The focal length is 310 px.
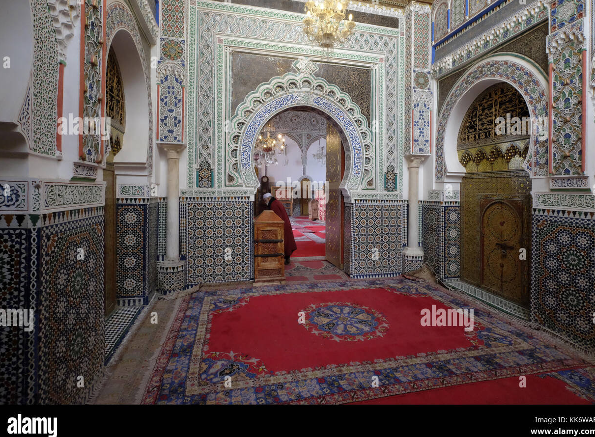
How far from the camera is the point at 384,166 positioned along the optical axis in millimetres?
4251

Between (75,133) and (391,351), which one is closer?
(75,133)

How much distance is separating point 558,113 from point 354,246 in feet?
8.20

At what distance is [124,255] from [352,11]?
4.08 metres

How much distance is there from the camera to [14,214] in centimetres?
120

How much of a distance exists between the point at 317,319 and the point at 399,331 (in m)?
0.71

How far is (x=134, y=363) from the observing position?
6.84 feet

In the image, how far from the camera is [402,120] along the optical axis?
4.28 m

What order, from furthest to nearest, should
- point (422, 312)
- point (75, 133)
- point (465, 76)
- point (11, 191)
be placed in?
point (465, 76), point (422, 312), point (75, 133), point (11, 191)

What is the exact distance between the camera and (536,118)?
8.84ft

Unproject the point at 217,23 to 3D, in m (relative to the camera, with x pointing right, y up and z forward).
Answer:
(-0.97, 2.37, 3.72)

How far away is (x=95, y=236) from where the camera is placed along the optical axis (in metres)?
1.78

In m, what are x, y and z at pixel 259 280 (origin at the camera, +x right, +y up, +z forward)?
(-0.48, -0.78, 3.91)

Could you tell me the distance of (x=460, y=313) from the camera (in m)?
2.98

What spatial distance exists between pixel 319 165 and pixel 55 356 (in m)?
12.5

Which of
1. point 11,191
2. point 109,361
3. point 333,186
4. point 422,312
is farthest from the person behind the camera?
point 333,186

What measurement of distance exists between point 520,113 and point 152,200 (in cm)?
397

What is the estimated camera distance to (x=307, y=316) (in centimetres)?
289

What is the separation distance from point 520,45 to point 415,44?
156 centimetres

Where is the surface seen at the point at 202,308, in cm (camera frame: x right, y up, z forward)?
(-93, -89, 308)

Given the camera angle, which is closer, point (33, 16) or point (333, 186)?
point (33, 16)

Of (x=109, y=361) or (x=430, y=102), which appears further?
(x=430, y=102)

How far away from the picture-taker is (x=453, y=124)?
3.90 metres
